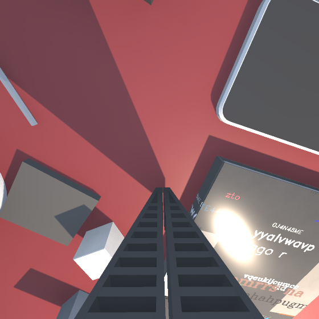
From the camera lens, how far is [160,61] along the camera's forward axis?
0.102 m

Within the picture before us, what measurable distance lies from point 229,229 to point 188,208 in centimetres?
3.8

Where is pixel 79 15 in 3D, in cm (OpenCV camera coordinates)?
(-4.5, -8.1, 9.3)

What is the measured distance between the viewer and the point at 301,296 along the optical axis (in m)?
0.177

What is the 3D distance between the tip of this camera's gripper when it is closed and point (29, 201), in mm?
107

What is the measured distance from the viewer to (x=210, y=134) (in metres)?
0.121

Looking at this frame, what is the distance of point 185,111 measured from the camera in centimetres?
11.4

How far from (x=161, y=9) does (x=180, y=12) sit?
11 millimetres

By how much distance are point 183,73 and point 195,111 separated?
0.025 meters

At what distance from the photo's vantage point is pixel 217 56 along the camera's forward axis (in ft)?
0.334

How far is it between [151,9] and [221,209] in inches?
5.51

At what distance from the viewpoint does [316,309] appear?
211 mm

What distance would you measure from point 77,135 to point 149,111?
0.179ft

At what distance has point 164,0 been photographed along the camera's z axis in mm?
91

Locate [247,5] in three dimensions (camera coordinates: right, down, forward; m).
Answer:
(0.049, -0.087, 0.093)

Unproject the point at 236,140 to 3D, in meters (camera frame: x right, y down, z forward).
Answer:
(0.057, -0.014, 0.123)

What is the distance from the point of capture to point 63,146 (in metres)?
0.122

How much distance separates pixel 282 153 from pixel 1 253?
271 millimetres

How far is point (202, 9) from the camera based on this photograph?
93 mm
